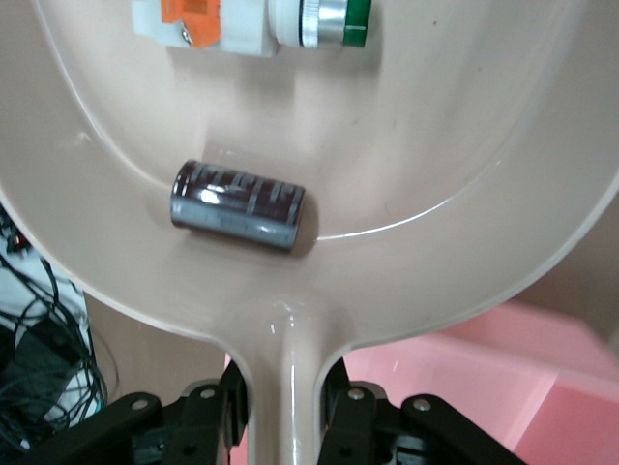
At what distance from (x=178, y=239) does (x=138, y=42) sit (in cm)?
7.7

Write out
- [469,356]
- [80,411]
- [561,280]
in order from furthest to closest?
1. [80,411]
2. [469,356]
3. [561,280]

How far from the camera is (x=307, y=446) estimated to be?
0.116 metres

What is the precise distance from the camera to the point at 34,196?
12.3 centimetres

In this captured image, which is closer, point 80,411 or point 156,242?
point 156,242

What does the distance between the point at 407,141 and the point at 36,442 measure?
703 mm

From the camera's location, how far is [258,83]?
0.147 m

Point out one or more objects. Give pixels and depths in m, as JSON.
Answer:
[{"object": "pan", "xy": [435, 126], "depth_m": 0.146}, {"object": "cylinder", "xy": [238, 205], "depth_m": 0.149}, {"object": "block", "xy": [251, 19], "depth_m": 0.129}]

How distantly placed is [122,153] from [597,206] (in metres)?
0.169

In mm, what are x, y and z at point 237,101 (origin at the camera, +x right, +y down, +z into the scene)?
(-30, -54, 150)

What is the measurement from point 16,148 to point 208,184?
2.47 inches

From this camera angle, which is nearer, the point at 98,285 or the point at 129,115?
the point at 98,285

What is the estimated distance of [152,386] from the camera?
0.528 metres

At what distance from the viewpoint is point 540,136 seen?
0.128 m

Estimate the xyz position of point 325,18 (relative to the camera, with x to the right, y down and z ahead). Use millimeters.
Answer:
(4, -73, 125)

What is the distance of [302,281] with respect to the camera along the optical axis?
14.8cm

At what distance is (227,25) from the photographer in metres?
0.129

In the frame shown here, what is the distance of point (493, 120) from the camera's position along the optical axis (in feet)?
0.457
